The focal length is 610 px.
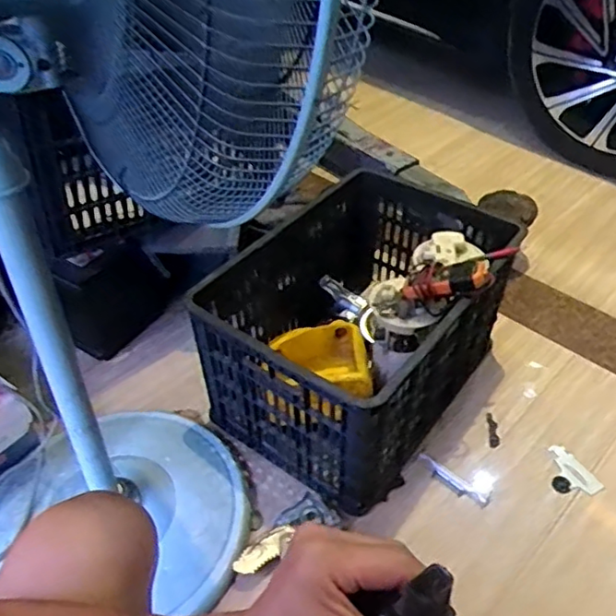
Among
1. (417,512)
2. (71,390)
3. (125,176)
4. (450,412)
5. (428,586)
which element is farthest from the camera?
(450,412)

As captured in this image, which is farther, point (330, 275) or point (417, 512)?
point (330, 275)

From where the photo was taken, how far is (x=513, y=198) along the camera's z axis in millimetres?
1313

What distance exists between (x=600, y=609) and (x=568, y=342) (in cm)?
52.4

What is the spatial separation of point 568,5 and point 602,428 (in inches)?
42.31

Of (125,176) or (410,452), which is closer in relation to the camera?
(125,176)

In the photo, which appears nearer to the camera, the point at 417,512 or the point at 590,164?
the point at 417,512

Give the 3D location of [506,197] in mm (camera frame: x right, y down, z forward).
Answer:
(431, -239, 1324)

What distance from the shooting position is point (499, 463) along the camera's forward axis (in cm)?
99.2

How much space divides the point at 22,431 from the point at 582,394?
3.073 ft

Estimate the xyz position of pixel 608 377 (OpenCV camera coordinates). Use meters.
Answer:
(0.555, 0.129, 1.128)

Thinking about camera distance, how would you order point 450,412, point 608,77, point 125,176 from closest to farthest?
1. point 125,176
2. point 450,412
3. point 608,77

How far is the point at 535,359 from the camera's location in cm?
115.9

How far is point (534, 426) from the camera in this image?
104.5 cm

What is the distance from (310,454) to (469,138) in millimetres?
1247

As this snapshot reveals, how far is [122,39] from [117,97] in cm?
6.1

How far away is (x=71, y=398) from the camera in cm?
71.0

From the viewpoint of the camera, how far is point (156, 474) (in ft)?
3.03

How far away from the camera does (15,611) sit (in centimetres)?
36.6

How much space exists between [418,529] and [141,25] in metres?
0.80

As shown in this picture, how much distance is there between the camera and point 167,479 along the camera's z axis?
918 millimetres

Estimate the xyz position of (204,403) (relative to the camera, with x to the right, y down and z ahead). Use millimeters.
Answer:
(-191, 176, 1122)

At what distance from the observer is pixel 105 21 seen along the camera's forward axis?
0.978ft
